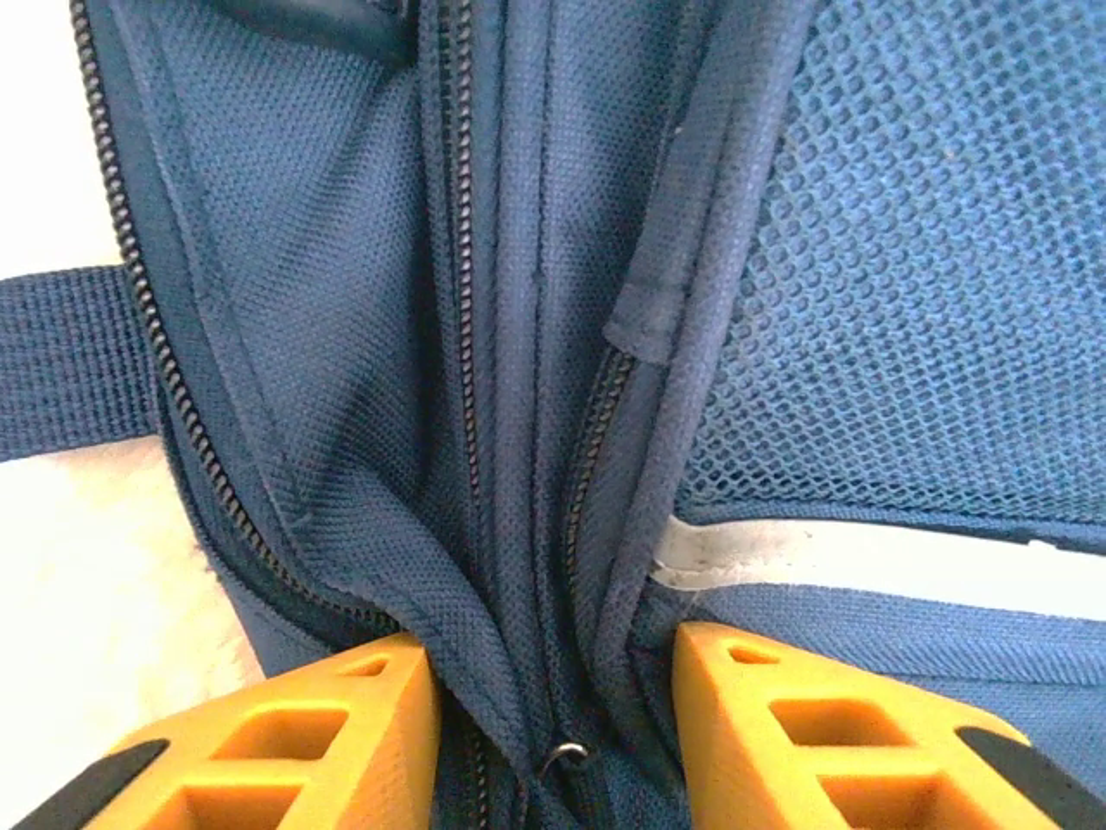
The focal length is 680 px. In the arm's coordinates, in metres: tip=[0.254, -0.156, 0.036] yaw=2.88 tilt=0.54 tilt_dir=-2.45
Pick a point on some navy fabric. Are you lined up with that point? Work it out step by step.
Navy fabric: at (47, 414)
Going straight down, the gripper lands at: (545, 649)
Gap right in the picture ≈ -0.069 m
Gap up in the picture ≈ 0.033 m
Picture right, in the arm's axes = (cos(yaw), sin(yaw)) = (cos(2.88), sin(2.88)) = (-0.966, 0.259)
Picture up, in the arm's axes = (-sin(yaw), cos(yaw)) = (-0.259, -0.966)
Move = gap right · picture right + gap up · picture up = -0.069 · (-0.966, 0.259) + 0.033 · (-0.259, -0.966) = (0.058, -0.050) m
Target = tip + move = (0.254, -0.156) + (0.058, -0.050) = (0.312, -0.206) m
Distance to move = √(0.058² + (-0.050)²) = 0.077 m
Lined up (within 0.02 m)? 0.077 ≥ 0.02, so no
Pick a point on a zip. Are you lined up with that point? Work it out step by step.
Zip: at (374, 621)
Going straight down, the gripper lands at: (545, 649)
Gap right in the picture ≈ -0.024 m
Gap up in the picture ≈ 0.004 m
Picture right, in the arm's axes = (cos(yaw), sin(yaw)) = (cos(2.88), sin(2.88)) = (-0.966, 0.259)
Picture up, in the arm's axes = (-sin(yaw), cos(yaw)) = (-0.259, -0.966)
Move = gap right · picture right + gap up · picture up = -0.024 · (-0.966, 0.259) + 0.004 · (-0.259, -0.966) = (0.022, -0.010) m
Target = tip + move = (0.254, -0.156) + (0.022, -0.010) = (0.276, -0.166) m
Distance to move = √(0.022² + (-0.010)²) = 0.024 m
Lined up (within 0.02 m)? 0.024 ≥ 0.02, so no
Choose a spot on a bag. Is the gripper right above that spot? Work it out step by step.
Bag: at (565, 329)
Going straight down, the gripper lands at: (545, 649)
Gap right in the picture ≈ 0.000 m
Gap up in the picture ≈ 0.045 m
Picture right, in the arm's axes = (cos(yaw), sin(yaw)) = (cos(2.88), sin(2.88)) = (-0.966, 0.259)
Picture up, in the arm's axes = (-sin(yaw), cos(yaw)) = (-0.259, -0.966)
Move = gap right · picture right + gap up · picture up = 0.000 · (-0.966, 0.259) + 0.045 · (-0.259, -0.966) = (-0.012, -0.043) m
Target = tip + move = (0.254, -0.156) + (-0.012, -0.043) = (0.242, -0.199) m
Distance to move = √((-0.012)² + (-0.043)²) = 0.045 m
Lined up (within 0.02 m)? 0.045 ≥ 0.02, so no
